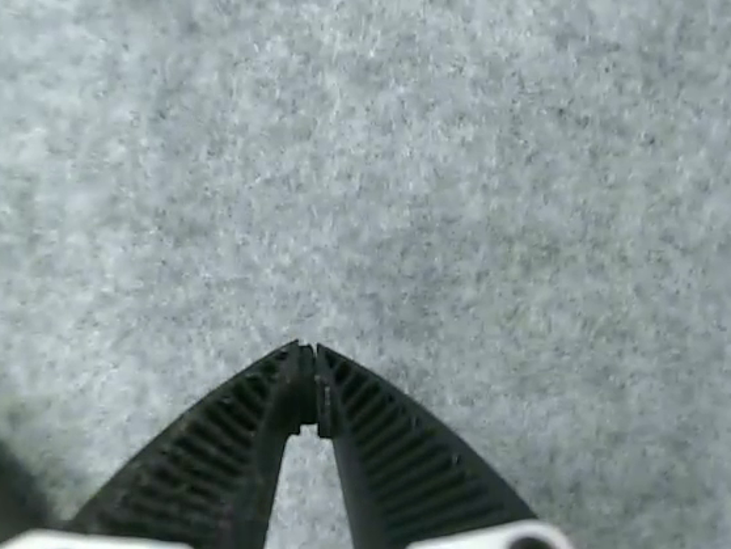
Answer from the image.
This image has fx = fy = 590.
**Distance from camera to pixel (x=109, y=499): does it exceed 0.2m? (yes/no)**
no

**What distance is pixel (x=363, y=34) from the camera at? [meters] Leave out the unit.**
0.145

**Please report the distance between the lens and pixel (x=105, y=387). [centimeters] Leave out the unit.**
14.4

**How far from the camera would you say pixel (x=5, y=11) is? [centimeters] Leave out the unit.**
13.5

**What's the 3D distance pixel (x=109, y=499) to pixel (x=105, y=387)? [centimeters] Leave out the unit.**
6.5

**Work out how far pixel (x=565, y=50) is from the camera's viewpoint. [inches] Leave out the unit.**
6.0

